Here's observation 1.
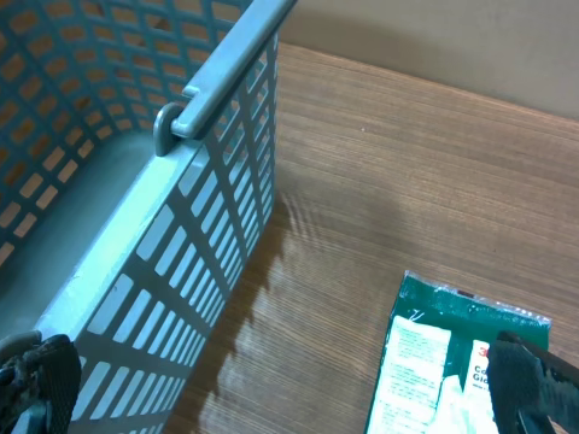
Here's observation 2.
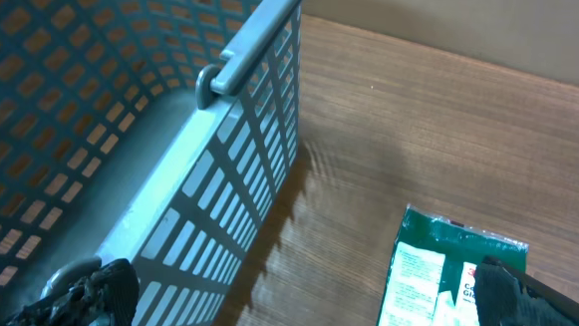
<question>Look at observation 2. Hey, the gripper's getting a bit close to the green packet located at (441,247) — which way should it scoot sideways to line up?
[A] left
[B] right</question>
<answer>B</answer>
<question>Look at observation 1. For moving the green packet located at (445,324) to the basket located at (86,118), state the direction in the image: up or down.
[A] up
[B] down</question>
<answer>A</answer>
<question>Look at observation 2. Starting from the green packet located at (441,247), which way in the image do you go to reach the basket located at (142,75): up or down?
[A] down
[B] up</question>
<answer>B</answer>
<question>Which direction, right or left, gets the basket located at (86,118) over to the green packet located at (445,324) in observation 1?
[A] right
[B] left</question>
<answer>A</answer>
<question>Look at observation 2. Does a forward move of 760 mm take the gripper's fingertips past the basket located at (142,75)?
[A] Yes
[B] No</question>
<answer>A</answer>
